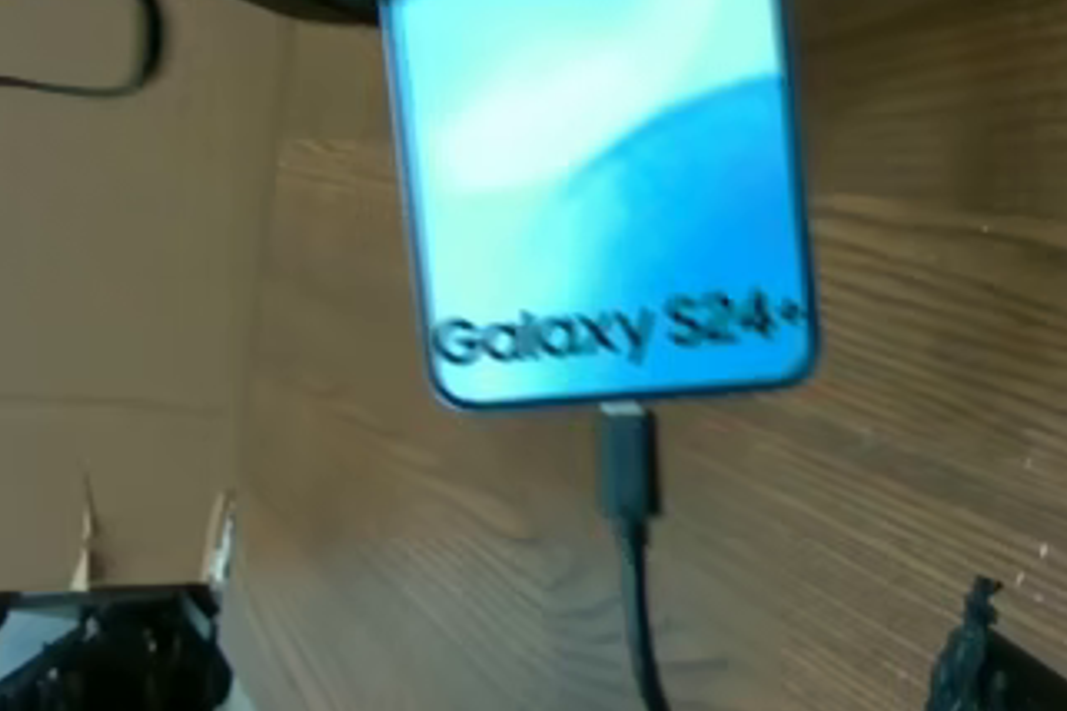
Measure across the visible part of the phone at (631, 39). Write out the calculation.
True size ≈ 7.4 cm
Edge pixels: (391, 65), (781, 23)
Size in pixels = sqrt((781 - 391)^2 + (65 - 23)^2) = 392 px
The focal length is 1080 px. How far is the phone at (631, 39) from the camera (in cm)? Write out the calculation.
Depth = focal length * true size / size in pixels = 1080 * 7.4 / 392 = 20.4 cm
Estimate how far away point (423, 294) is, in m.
0.211
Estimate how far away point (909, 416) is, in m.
0.320
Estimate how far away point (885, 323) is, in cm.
33.1
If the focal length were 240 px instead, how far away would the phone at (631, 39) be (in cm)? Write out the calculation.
Depth = focal length * true size / size in pixels = 240 * 7.4 / 392 = 4.5 cm
